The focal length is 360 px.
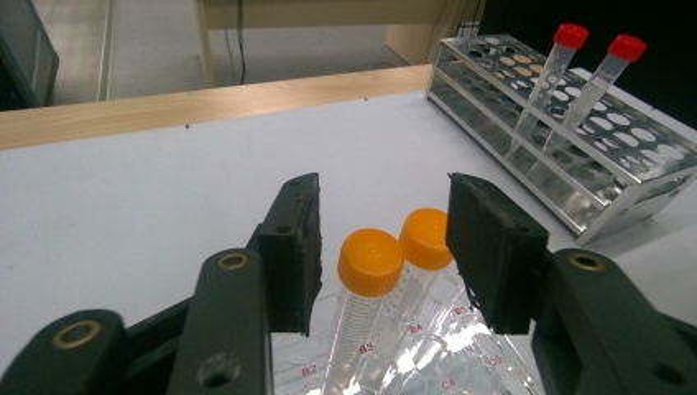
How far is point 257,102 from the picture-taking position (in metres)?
0.423

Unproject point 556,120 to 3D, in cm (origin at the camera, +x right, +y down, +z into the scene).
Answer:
(17.1, -6.2, 28.9)

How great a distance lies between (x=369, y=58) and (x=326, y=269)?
2.074 meters

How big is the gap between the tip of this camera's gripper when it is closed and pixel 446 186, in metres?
0.228

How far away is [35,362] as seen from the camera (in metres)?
0.049

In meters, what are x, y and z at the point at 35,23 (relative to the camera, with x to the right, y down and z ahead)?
(-1.222, -0.678, 1.391)

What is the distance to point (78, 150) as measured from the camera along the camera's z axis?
301 millimetres

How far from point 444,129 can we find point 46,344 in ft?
1.264

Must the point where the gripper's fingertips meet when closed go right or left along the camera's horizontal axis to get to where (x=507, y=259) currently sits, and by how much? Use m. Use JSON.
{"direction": "right", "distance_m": 0.022}

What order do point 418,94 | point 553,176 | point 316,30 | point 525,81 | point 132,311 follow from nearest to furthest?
point 132,311 → point 553,176 → point 525,81 → point 418,94 → point 316,30

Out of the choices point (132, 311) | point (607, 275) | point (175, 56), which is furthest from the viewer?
point (175, 56)

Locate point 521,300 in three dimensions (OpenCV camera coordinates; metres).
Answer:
(0.037, 0.022, 0.074)

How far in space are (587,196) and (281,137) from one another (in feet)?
0.881

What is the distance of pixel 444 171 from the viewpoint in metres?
0.340

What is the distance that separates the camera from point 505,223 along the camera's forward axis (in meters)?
0.073

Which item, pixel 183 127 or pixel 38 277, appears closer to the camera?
pixel 38 277

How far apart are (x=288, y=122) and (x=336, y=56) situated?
186.7cm

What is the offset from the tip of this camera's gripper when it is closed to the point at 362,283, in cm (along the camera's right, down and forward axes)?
(-0.6, 2.0, -0.2)

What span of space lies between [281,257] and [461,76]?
0.361m

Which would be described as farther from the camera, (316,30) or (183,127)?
(316,30)

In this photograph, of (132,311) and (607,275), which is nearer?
(607,275)

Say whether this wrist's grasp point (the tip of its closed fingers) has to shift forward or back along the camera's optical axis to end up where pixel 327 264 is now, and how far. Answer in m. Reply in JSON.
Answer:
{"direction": "forward", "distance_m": 0.139}

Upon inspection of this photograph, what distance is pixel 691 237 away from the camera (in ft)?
1.025

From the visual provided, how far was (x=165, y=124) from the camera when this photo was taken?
372mm

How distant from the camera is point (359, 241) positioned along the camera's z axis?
0.380 ft

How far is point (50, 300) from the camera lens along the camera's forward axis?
20.9 cm

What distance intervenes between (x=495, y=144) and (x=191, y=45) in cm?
211.0
